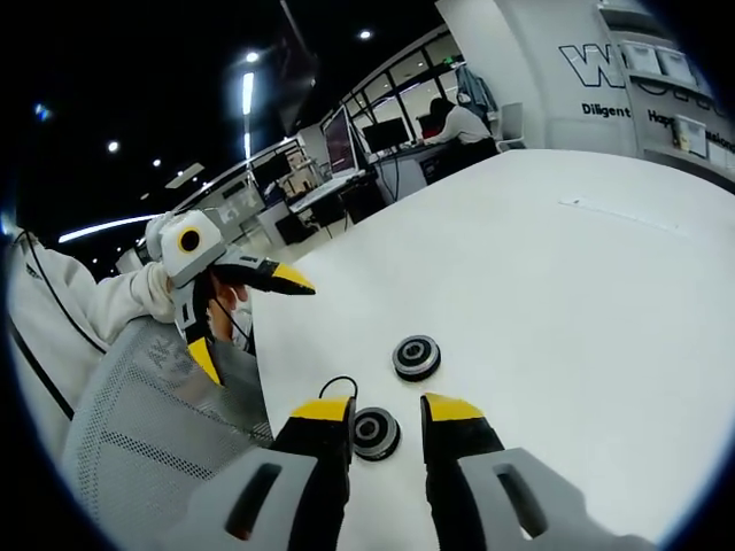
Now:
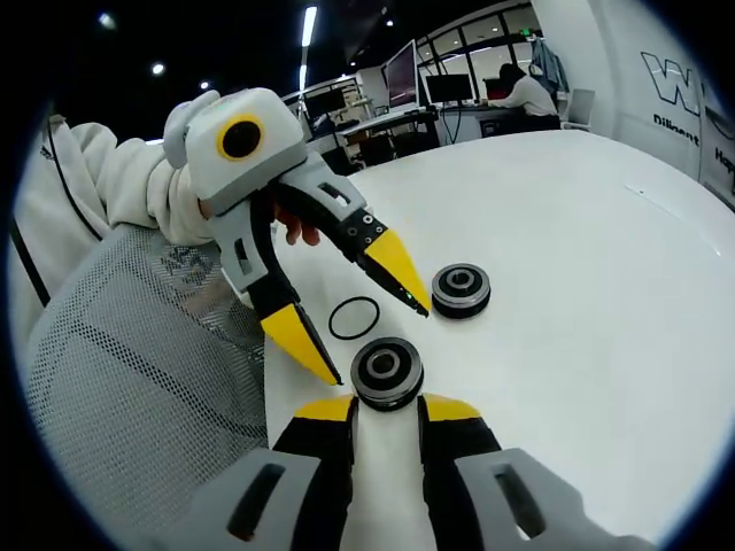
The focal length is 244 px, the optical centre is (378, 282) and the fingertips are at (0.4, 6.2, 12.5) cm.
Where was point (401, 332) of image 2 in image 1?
[376, 401]
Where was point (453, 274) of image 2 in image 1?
[407, 348]
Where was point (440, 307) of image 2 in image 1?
[402, 375]
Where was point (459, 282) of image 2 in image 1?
[413, 354]
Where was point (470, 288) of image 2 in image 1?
[423, 356]
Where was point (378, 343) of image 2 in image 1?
[361, 414]
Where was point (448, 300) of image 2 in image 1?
[407, 370]
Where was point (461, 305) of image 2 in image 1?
[419, 371]
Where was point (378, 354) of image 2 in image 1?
[362, 422]
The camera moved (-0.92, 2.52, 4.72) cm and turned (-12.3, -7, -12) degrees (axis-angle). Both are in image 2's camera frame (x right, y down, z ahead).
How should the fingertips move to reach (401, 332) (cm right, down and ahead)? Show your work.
Match in image 1: (376, 401)
Lens distortion: too large to triangulate
Depth ≈ 17.1 cm
Right of the camera = (x - centre x) × depth / focal length = (401 - 378) × 17.1 / 244 = 1.6 cm
Down from the camera = (y - centre y) × depth / focal length = (332 - 282) × 17.1 / 244 = 3.5 cm
From the fingertips = (right, down, depth) - fingertips = (1.6, 3.5, 17.1) - (0.4, 6.2, 12.5) = (1.2, -2.7, 4.6) cm
If I closed now, would that point be between the fingertips? no
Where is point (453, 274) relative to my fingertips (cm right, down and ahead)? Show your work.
Match in image 1: (407, 348)
Lens distortion: small
With the camera's turn undone = (407, 348) rotated by (12.3, 7, 12) degrees = (427, 303)
Shift in y = 303 - 274 = 29 px
Pixels from centre = 303 - 282 = 21 px
Depth = (focal length × move down - pixels from centre × move ahead) / shift = (244 × 2.52 - 21 × 4.72) / 29 = (614.88 - 99.12) / 29 = 515.76 / 29 = 17.8 cm
Right of the camera = (x - centre x) × depth / focal length = (453 - 378) × 17.8 / 244 = 5.5 cm
Down from the camera = (y - centre y) × depth / focal length = (274 - 282) × 17.8 / 244 = -0.6 cm
From the fingertips = (right, down, depth) - fingertips = (5.5, -0.6, 17.8) - (0.4, 6.2, 12.5) = (5.1, -6.8, 5.3) cm
If I closed now, would that point be between the fingertips? no
